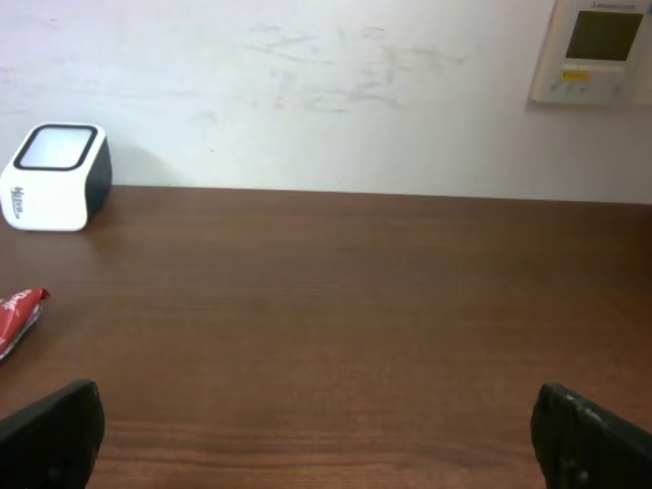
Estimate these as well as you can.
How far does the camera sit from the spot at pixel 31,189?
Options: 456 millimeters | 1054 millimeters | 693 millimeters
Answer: 456 millimeters
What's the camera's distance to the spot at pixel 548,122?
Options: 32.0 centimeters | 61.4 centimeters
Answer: 61.4 centimeters
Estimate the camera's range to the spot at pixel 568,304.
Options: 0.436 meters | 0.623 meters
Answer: 0.436 meters
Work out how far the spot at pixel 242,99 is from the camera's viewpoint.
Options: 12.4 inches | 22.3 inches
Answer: 22.3 inches
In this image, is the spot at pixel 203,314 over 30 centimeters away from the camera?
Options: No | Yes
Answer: Yes
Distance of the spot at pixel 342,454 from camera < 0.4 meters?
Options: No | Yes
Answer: Yes
